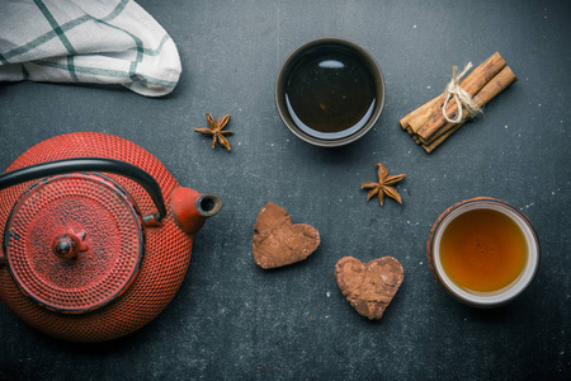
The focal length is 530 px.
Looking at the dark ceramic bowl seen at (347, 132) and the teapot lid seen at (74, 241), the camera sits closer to the teapot lid.
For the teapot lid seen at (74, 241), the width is 8.6 centimeters.
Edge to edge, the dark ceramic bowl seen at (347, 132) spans 7.6 centimeters.
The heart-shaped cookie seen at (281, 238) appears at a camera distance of 38.1 centimeters.
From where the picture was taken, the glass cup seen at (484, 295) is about 35.6 centimeters away.
